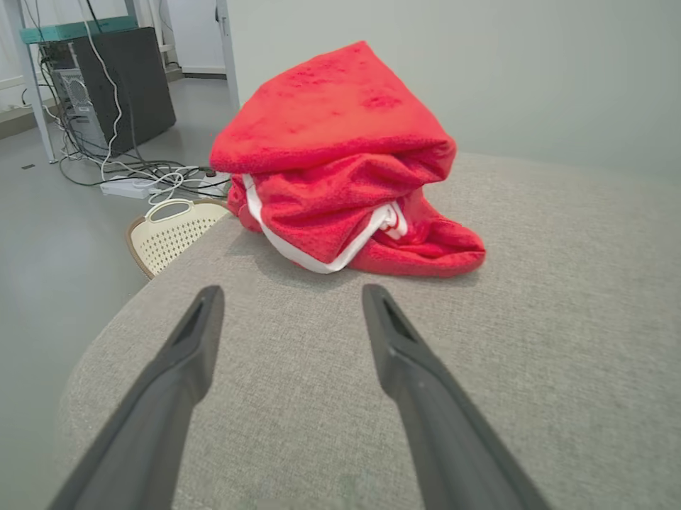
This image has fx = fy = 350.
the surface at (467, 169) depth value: 405 millimeters.
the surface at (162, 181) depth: 1326 millimeters.
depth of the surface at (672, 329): 212 millimeters.
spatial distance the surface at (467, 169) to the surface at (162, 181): 1269 millimeters.
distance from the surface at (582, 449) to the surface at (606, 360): 57 millimeters.
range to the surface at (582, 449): 163 millimeters.
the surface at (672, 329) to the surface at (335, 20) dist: 721 millimeters.
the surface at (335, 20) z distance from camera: 687 millimeters.
